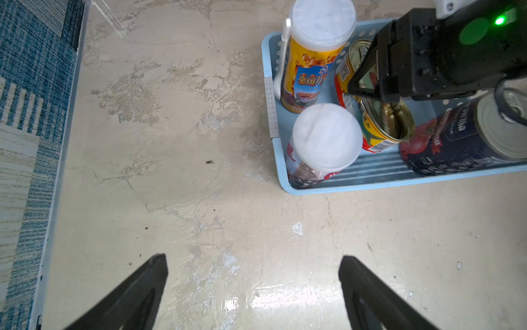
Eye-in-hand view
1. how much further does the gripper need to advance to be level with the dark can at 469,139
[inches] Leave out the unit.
4.7
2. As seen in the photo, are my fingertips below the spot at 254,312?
no
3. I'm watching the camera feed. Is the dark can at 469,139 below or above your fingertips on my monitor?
above
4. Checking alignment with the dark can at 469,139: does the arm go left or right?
right
